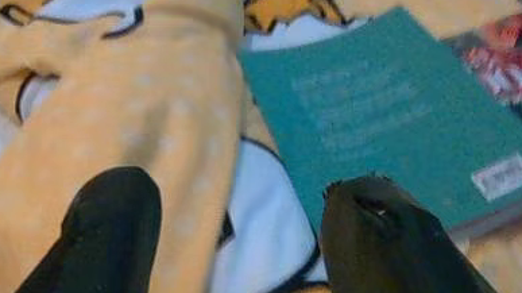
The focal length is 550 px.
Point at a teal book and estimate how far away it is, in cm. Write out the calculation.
Position in the image: (397, 122)
Edge pixels: (290, 174), (484, 88)
Size in pixels = √((484 - 290)² + (174 - 88)²) = 212 px
Physical size ≈ 13.5 cm
Distance = focal length · physical size / size in pixels = 550 · 13.5 / 212 = 35.0 cm
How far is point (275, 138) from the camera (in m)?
0.35
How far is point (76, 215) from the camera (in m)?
0.09
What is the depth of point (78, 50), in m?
0.37
